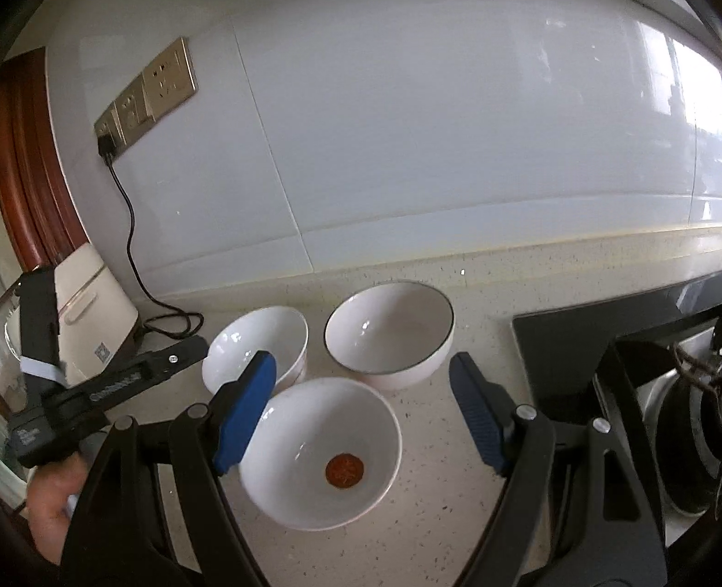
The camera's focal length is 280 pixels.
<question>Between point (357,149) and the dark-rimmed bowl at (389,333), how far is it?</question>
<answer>About 7.1 inches, straight-line.</answer>
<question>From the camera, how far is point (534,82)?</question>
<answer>I'd say 6.5 inches.</answer>
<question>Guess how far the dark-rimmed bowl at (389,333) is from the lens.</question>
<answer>Somewhere near 11.0 inches.</answer>
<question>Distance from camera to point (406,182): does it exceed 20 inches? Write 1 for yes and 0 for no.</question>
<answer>0</answer>
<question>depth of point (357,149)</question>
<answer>9.4 inches or so.</answer>
